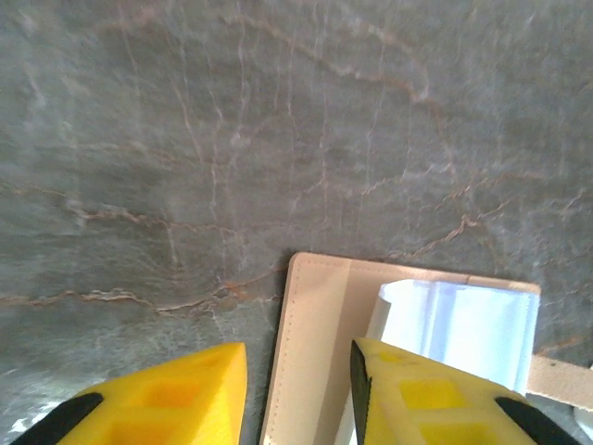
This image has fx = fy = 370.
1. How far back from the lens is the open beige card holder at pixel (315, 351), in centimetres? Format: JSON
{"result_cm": 15.0}
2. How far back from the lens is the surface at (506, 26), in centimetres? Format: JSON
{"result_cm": 19.2}
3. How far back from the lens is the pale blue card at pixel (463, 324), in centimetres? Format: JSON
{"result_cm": 17.9}
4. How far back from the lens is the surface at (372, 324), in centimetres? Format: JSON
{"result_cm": 14.8}
